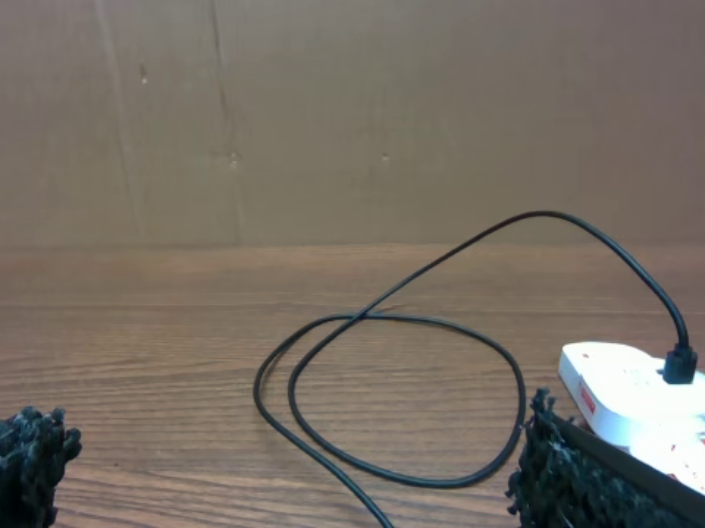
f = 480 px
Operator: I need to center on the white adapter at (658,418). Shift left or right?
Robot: Right.
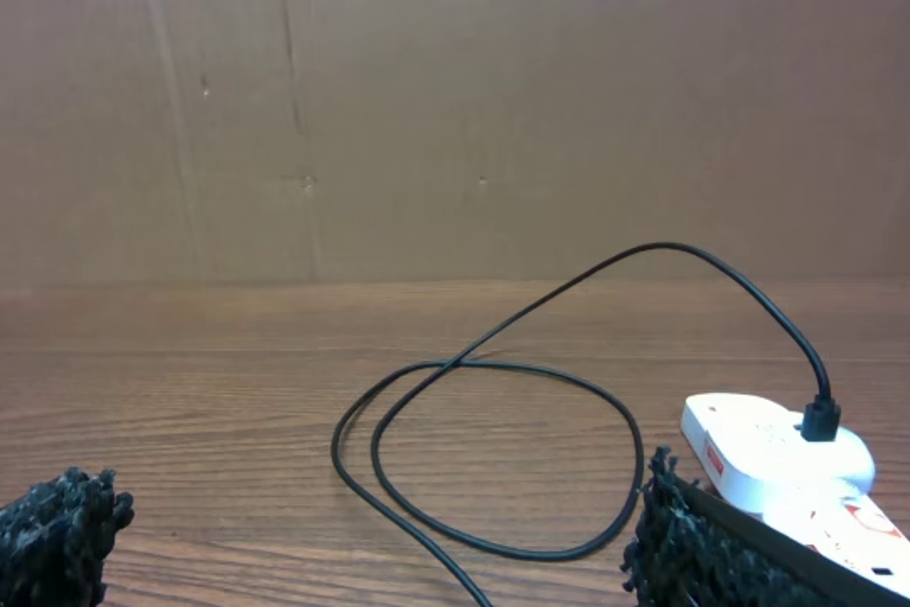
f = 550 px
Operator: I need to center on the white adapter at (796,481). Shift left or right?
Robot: Right.
